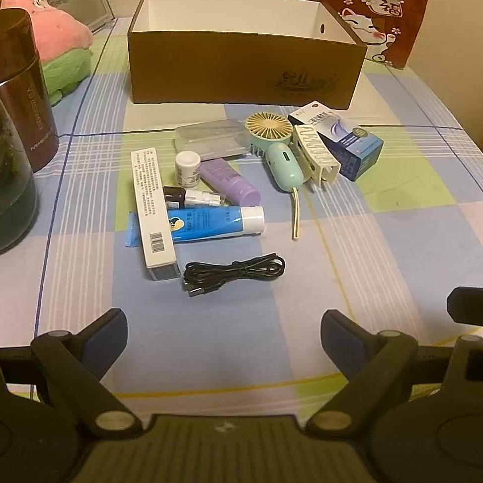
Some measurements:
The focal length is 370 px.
Q1. To get the blue tube over to the mint handheld fan, would it have to go right or left in the image?
A1. Right.

Q2. I need the image direction: is the brown box at (244, 74) up or down from the blue tube in this shot?
A2. Up.

Q3. Along the horizontal axis of the image, is the mint handheld fan left or right of the white-capped bottle at (187, 168)?
A3. Right.

Q4. From the small spray vial at (192, 197) to the blue-and-white medicine box at (341, 141): what is the 3D move in camera-relative left/right, up/down and forward/back?
A4. Right: 179 millimeters; up: 75 millimeters; forward: 55 millimeters.

Q5. In the picture, would the purple bottle at (230, 181) be moved right or left to get to the blue-and-white medicine box at (341, 141)?
A5. Right.

